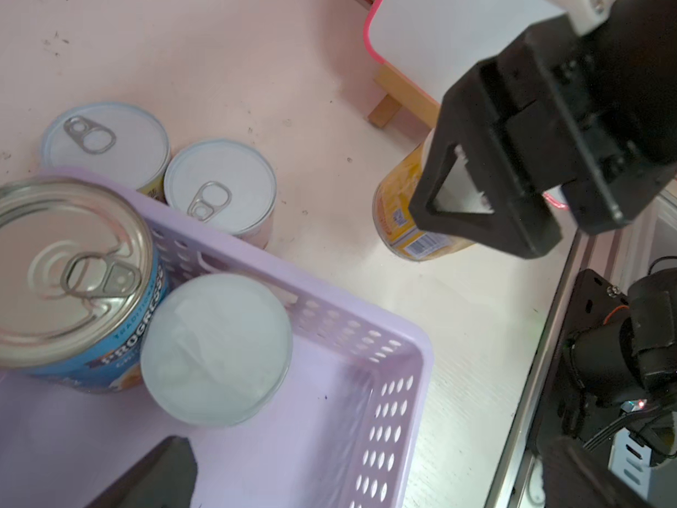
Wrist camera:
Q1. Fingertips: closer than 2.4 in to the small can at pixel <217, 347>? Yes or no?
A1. No

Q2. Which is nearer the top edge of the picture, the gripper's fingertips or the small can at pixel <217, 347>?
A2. The small can at pixel <217, 347>

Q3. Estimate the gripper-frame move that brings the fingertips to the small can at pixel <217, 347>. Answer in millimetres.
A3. left: 78 / down: 43 / forward: 89

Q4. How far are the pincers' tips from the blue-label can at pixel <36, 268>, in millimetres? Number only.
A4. 170

